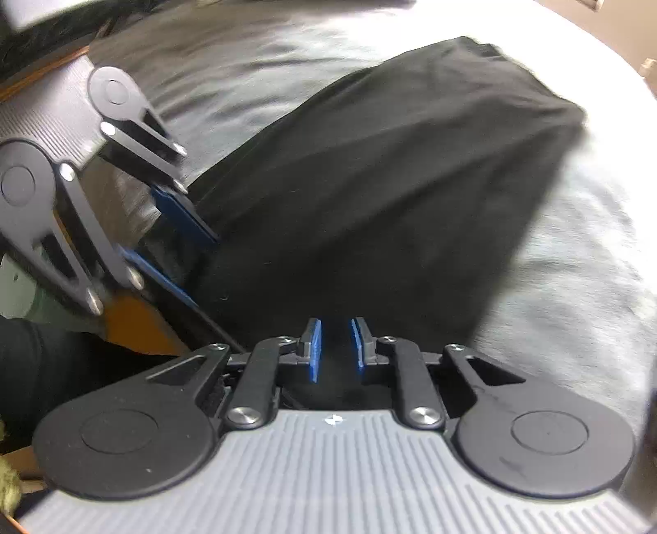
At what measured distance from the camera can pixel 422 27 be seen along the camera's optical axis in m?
0.39

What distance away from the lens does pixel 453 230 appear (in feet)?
0.64

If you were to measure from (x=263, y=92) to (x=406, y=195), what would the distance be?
0.655 feet

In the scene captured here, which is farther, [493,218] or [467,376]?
[493,218]

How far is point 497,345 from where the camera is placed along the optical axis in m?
0.17

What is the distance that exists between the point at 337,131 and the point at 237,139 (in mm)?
89

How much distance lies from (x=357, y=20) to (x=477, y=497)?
1.854ft

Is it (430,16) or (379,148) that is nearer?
(379,148)

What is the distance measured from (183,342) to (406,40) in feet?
1.54

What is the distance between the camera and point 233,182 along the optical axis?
22.1 cm

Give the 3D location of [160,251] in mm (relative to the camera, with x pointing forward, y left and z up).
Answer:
(196, 126, 9)

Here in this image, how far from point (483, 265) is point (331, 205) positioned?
4.41 inches

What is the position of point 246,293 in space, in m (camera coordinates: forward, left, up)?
(0.183, 0.054, -0.018)

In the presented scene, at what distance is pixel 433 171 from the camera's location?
0.22m

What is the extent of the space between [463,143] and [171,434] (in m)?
0.27

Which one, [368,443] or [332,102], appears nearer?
[368,443]

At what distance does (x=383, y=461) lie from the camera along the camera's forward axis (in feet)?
0.16

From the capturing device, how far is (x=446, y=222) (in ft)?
0.65

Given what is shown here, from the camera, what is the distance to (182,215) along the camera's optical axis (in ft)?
0.57

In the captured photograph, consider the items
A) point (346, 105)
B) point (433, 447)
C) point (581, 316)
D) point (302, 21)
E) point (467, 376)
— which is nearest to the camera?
point (433, 447)

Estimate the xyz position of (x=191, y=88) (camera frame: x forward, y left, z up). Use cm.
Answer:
(29.7, 17.4, 21.4)

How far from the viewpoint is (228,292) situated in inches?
7.22

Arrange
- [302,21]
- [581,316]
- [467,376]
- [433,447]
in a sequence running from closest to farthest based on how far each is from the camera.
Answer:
[433,447]
[467,376]
[581,316]
[302,21]
